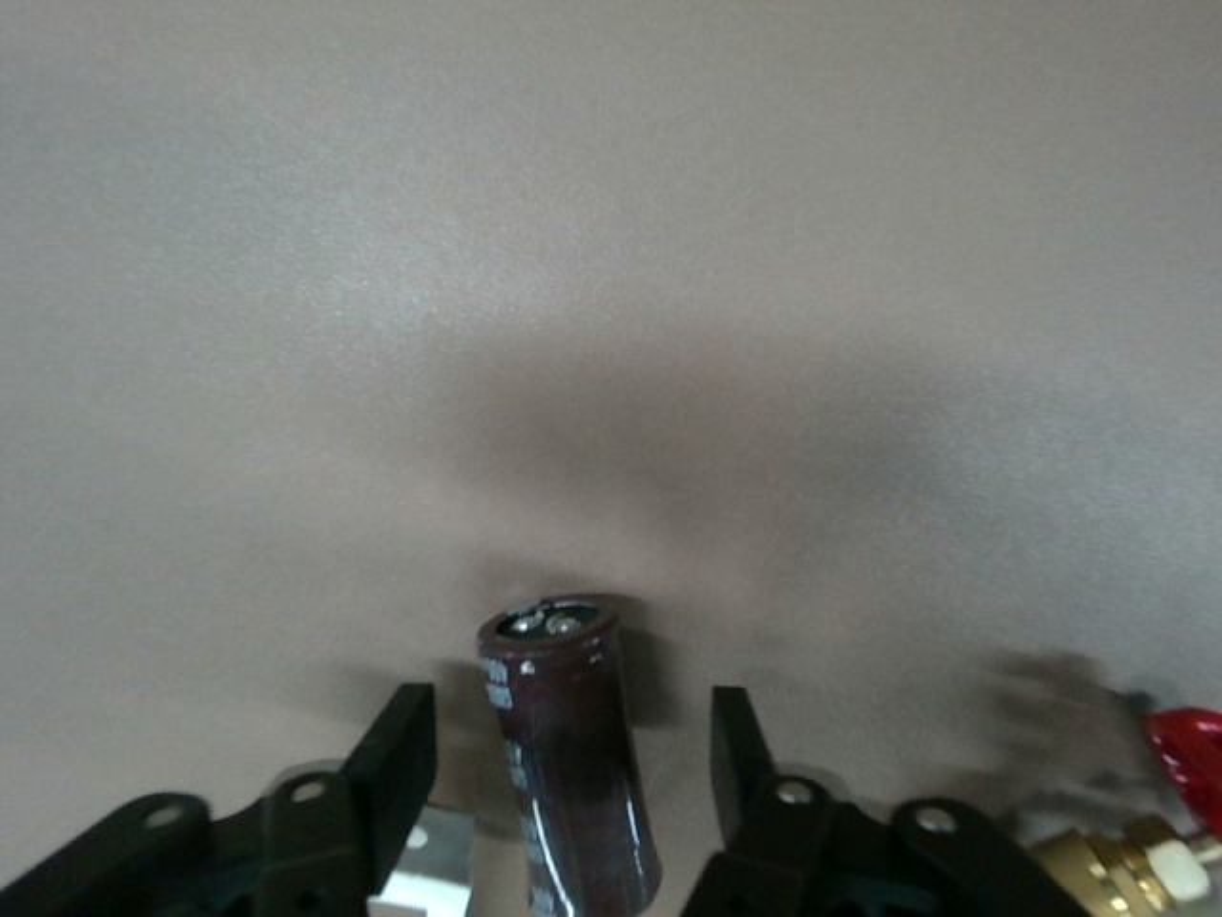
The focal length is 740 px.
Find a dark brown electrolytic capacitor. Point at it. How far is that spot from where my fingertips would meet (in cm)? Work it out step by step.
Where the fingertips would meet: pixel (570, 746), depth ≈ 16.4 cm
Dark brown electrolytic capacitor: pixel (569, 747), depth ≈ 14.1 cm
Forward = object depth - fingertip depth = 14.1 - 16.4 = -2.3 cm
Right of the fingertips ≈ 0.1 cm
Down from the fingertips ≈ -0.9 cm
Distance = √(forward² + right² + down²) = √((-2.3)² + 0.1² + (-0.9)²) = 2.5 cm
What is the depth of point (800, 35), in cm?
14.9
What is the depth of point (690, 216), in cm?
15.4
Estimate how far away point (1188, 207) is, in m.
0.154
